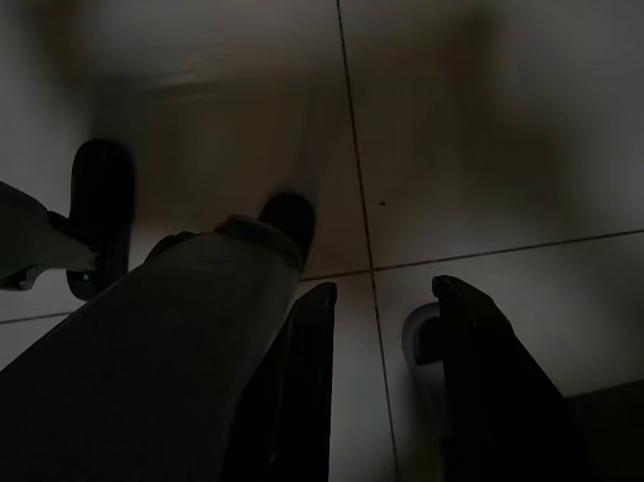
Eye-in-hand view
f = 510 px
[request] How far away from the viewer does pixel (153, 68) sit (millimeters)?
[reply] About 619 mm.
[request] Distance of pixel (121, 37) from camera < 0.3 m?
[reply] No.
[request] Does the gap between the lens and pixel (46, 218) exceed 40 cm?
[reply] Yes.
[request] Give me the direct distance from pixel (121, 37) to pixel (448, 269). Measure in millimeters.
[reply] About 495 mm.
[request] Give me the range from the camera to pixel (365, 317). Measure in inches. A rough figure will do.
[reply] About 26 in.
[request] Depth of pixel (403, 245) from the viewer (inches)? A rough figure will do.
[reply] About 25 in.
